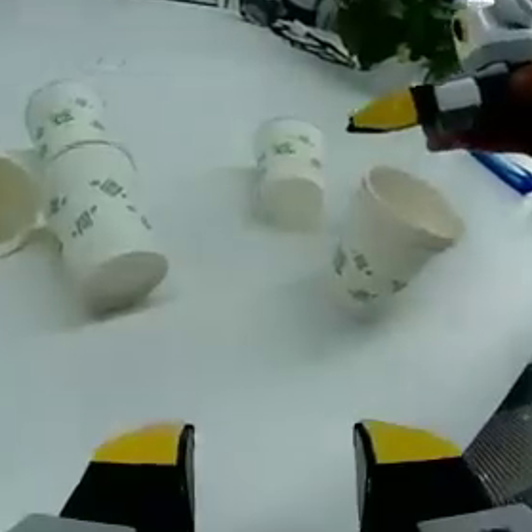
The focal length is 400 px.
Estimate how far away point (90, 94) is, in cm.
28.8
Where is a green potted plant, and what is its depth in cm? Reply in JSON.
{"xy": [397, 10], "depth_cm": 67.2}
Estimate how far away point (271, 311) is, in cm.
27.4
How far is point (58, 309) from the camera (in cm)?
21.5
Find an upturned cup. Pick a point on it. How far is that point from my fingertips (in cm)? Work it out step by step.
Where the fingertips would meet: pixel (266, 393), depth: about 12.4 cm
Upturned cup: pixel (292, 174), depth: about 32.1 cm
Forward = object depth - fingertip depth = 32.1 - 12.4 = 19.7 cm
Right of the fingertips: about 1.7 cm
Down from the fingertips: about -10.1 cm
Straight-line distance = sqrt(forward^2 + right^2 + down^2) = sqrt(19.7^2 + 1.7^2 + (-10.1)^2) = 22.2 cm
